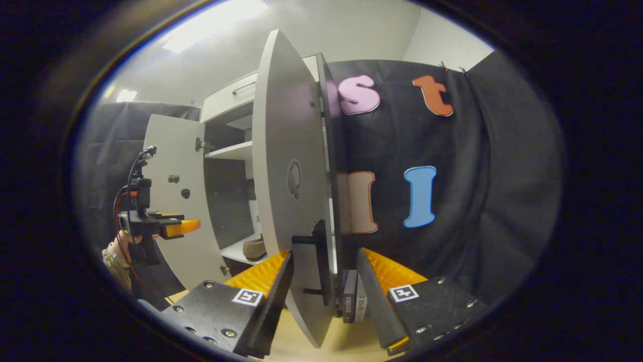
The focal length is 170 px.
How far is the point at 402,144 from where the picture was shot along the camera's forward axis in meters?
0.550

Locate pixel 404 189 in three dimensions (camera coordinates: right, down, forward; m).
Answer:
(0.314, 0.018, 0.571)

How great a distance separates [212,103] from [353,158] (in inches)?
24.05

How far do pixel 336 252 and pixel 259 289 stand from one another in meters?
0.308

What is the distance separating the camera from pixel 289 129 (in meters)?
0.174

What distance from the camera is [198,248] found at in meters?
0.408

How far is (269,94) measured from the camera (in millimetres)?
126

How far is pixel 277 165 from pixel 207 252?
579 mm

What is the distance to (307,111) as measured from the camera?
0.248 meters

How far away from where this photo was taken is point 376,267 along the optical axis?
0.329 ft

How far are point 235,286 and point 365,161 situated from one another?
0.589 m

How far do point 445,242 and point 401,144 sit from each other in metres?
0.546

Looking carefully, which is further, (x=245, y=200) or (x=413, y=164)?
(x=245, y=200)

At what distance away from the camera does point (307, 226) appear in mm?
209

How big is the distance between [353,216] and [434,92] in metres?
0.734

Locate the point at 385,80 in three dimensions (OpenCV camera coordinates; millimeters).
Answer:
(270, -515, 527)

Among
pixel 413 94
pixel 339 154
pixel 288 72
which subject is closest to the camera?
pixel 288 72

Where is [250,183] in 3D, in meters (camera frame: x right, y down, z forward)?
(-0.359, -0.010, 0.749)

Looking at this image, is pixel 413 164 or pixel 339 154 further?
pixel 413 164

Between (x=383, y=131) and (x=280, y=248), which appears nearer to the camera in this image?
(x=280, y=248)

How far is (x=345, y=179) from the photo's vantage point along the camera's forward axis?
1.550 feet

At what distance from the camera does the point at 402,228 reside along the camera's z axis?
23.23 inches

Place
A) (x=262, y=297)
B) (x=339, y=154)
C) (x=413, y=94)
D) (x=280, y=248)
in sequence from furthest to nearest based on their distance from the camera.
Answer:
(x=413, y=94) > (x=339, y=154) > (x=280, y=248) > (x=262, y=297)
